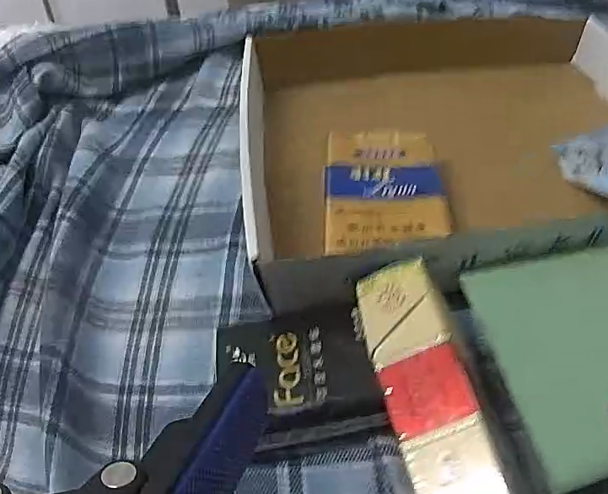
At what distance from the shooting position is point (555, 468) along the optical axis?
0.13m

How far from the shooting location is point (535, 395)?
0.15 meters

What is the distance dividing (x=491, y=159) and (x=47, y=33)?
326 millimetres

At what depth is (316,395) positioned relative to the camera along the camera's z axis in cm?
16.7

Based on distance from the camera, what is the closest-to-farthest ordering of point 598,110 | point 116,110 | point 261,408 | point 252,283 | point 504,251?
point 261,408
point 504,251
point 252,283
point 598,110
point 116,110

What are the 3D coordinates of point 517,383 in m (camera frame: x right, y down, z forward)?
(0.067, 0.045, 0.154)

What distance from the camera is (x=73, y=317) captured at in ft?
0.72

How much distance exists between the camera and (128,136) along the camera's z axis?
0.33 m

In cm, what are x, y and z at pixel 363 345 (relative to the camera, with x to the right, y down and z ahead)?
(2.0, 3.4, 17.6)

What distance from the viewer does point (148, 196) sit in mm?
285

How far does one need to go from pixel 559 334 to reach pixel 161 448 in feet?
0.46

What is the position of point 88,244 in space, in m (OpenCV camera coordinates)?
(-0.113, -0.001, 0.253)

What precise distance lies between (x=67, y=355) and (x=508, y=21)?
323 mm

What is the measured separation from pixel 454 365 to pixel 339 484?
2.74 inches

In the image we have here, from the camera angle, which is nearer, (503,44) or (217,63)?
(503,44)

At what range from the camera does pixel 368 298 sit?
0.16 meters

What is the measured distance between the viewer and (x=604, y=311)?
16.6cm

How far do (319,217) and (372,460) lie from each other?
0.12 metres

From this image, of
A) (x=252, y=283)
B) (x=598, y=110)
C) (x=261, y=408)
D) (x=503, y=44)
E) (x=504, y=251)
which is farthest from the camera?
(x=503, y=44)

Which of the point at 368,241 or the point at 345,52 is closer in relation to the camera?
the point at 368,241

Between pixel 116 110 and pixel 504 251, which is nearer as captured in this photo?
pixel 504 251

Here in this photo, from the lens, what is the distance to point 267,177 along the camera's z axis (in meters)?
0.27

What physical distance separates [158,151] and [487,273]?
0.704 ft
